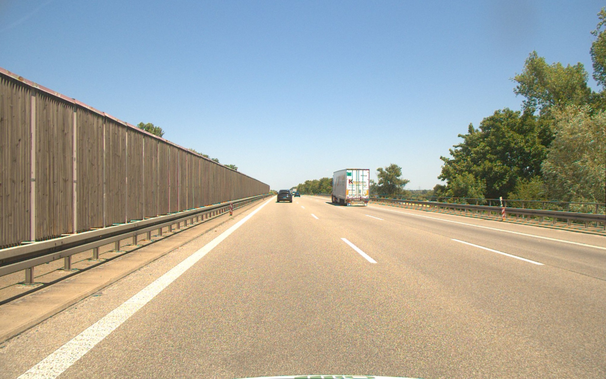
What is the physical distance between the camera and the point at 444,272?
9890mm

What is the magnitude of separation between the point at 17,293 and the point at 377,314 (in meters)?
4.90

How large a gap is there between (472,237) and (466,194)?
29348 millimetres

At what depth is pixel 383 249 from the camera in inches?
542

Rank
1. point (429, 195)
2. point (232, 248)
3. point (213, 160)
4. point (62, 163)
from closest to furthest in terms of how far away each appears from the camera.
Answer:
point (62, 163), point (232, 248), point (213, 160), point (429, 195)

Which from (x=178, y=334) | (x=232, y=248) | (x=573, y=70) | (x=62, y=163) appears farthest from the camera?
(x=573, y=70)

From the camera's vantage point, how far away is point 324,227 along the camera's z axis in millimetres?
21930

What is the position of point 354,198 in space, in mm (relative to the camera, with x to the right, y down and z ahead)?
(5086, 1279, 55364)

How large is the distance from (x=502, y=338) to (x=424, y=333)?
0.80 metres

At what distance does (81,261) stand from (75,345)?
5.44 m

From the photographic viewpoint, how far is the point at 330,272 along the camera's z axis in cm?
987

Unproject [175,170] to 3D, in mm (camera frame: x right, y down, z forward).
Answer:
(-5986, -680, 22938)

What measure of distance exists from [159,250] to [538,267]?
8429 millimetres

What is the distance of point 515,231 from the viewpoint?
2070 centimetres

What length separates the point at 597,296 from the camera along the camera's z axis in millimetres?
7726

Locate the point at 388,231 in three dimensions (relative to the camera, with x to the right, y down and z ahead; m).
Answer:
(3.10, 1.68, 19.75)

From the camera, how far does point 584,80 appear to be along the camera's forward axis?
70.7 meters

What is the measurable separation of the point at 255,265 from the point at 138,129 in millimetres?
8828

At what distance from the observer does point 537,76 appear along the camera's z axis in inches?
2795

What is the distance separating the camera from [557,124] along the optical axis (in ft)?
99.0

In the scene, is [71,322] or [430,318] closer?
[71,322]

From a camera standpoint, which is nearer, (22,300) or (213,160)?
(22,300)

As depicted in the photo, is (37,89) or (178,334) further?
(37,89)
